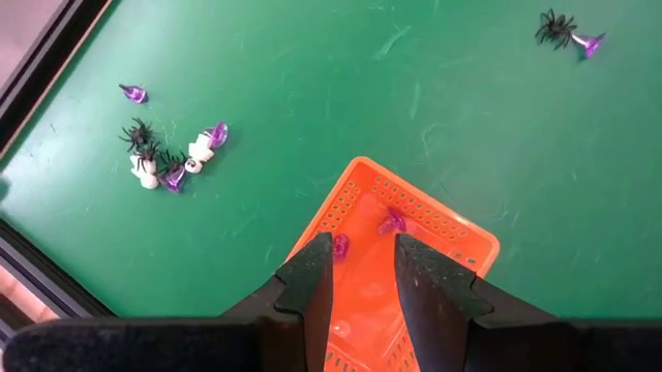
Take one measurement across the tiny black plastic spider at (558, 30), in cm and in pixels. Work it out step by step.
Real span ≈ 2.4 cm
Edge pixels: (542, 25), (571, 35)
Apparent span = √((571 - 542)² + (35 - 25)²) = 31 px
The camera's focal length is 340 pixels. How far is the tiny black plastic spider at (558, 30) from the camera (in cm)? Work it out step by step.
Depth = focal length × real span / apparent span = 340 × 2.4 / 31 = 26.3 cm
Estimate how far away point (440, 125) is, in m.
0.284
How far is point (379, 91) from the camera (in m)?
0.294
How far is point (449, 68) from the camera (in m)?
0.288
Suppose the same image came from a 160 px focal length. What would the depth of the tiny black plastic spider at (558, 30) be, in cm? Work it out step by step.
Depth = focal length × real span / apparent span = 160 × 2.4 / 31 = 12.4 cm
